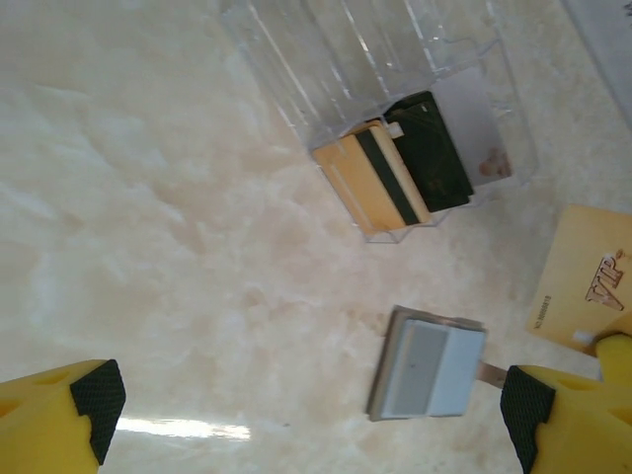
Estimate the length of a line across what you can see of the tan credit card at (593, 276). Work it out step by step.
Physical span ≈ 7.5 cm
Edges: (573, 349), (612, 212)
Apparent span = √((612 - 573)² + (349 - 212)²) = 142 px
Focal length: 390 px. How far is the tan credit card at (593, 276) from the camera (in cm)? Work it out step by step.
Distance from the camera = focal length · physical span / apparent span = 390 · 7.5 / 142 = 20.6 cm
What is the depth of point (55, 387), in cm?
7.4
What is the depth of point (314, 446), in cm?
32.5
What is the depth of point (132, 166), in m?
0.22
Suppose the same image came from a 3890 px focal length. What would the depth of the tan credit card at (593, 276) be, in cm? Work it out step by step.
Distance from the camera = focal length · physical span / apparent span = 3890 · 7.5 / 142 = 205.5 cm
